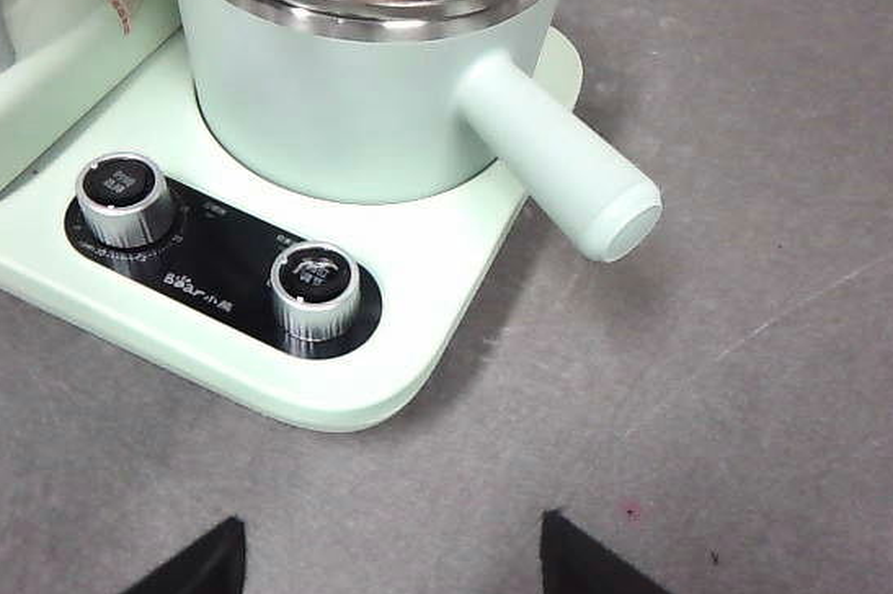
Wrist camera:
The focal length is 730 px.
Query: does the tool need to go right to center on the steamer at pixel column 348, row 106
Result: no
Query: how much further does the gripper need to advance to be level with the steamer at pixel column 348, row 106
[centimeters] Reply in plain English.
Result: For the fingertips to be even with the steamer at pixel column 348, row 106, the arm must advance 18.0 cm.
